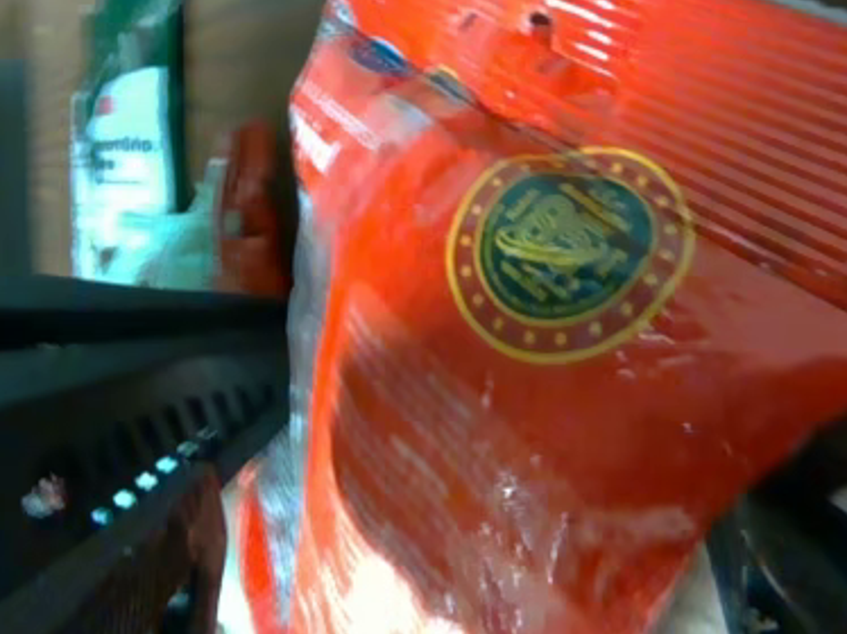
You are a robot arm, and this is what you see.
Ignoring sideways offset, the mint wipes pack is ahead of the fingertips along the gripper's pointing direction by 7.0 inches.
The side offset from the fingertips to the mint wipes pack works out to 4.5 inches to the left.
